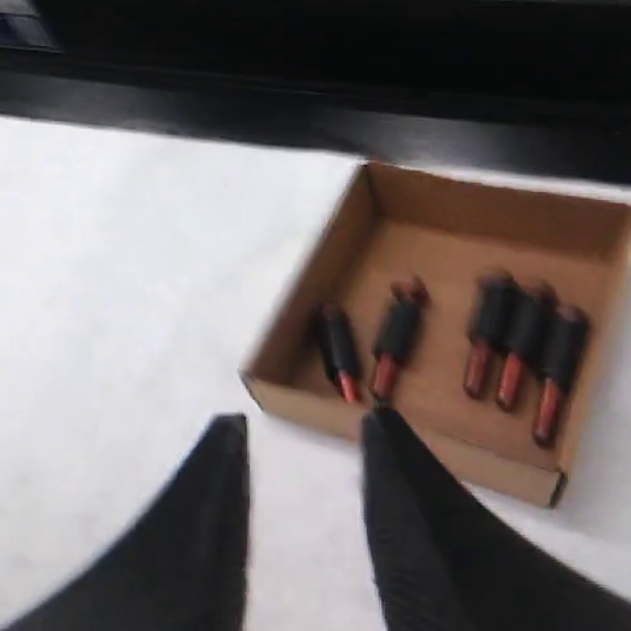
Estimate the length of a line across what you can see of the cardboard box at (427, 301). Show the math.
Real size ≈ 17.7 cm
Edge pixels: (308, 261), (601, 361)
Size in the image = sqrt((601 - 308)^2 + (361 - 261)^2) = 310 px
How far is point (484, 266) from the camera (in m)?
0.43
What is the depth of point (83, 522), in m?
0.38
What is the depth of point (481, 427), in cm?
36.5
